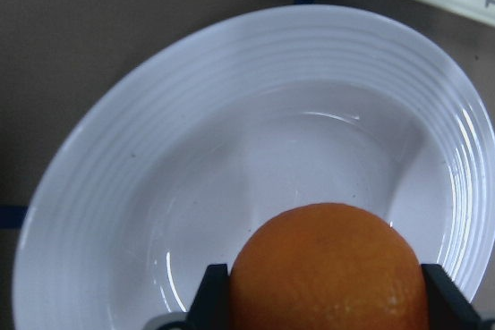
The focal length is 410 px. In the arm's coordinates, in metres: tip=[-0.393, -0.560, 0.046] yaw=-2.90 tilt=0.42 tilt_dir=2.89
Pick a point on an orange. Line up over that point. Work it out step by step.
Orange: pixel (325, 276)
Where the gripper would land: (279, 226)
Offset right in the image: about -0.009 m (measured parallel to the ground, though from here the point appears right of the landing spot)
Offset up in the image: about 0.019 m (measured parallel to the ground, though from here the point appears below the landing spot)
Image right, in the arm's axes = (cos(yaw), sin(yaw)) = (cos(-2.90), sin(-2.90)) = (-0.971, -0.239)
Image up, in the arm's axes = (-sin(yaw), cos(yaw)) = (0.239, -0.971)
Move = offset right * image right + offset up * image up = -0.009 * (-0.971, -0.239) + 0.019 * (0.239, -0.971) = (0.013, -0.016) m
Target = tip + move = (-0.393, -0.560) + (0.013, -0.016) = (-0.380, -0.576) m
Distance to move = sqrt(0.013^2 + (-0.016)^2) = 0.021 m
Already lined up (within 0.02 m)? 0.021 >= 0.02, so no
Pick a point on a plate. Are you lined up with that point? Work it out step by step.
Plate: pixel (281, 108)
Where the gripper would land: (279, 226)
Offset right in the image: about -0.001 m
Offset up in the image: about 0.060 m
Image right, in the arm's axes = (cos(yaw), sin(yaw)) = (cos(-2.90), sin(-2.90)) = (-0.971, -0.239)
Image up, in the arm's axes = (-sin(yaw), cos(yaw)) = (0.239, -0.971)
Move = offset right * image right + offset up * image up = -0.001 * (-0.971, -0.239) + 0.060 * (0.239, -0.971) = (0.015, -0.058) m
Target = tip + move = (-0.393, -0.560) + (0.015, -0.058) = (-0.378, -0.618) m
Distance to move = sqrt(0.015^2 + (-0.058)^2) = 0.060 m
Lined up (within 0.02 m)? 0.060 >= 0.02, so no
